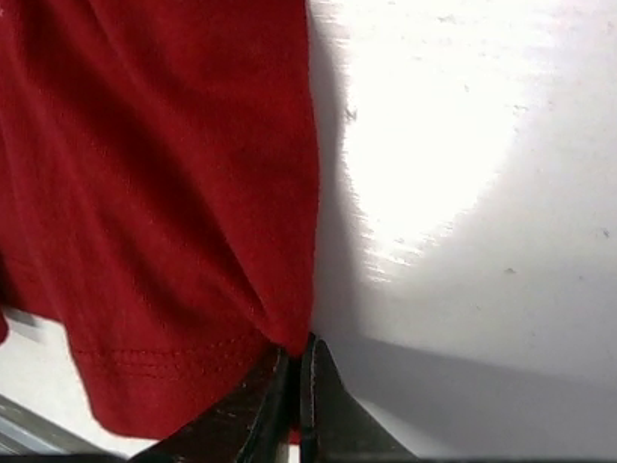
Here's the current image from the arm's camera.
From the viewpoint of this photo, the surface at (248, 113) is 13.1 cm away.
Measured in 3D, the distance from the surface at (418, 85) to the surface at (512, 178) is 2.5 cm.
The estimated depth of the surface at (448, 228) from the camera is 12.1 cm.
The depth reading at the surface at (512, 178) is 11.1 cm.
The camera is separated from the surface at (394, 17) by 11.4 cm.
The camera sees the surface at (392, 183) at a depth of 12.4 cm.
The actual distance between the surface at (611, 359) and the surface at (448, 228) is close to 4.0 cm.
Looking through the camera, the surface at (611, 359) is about 11.1 cm away.
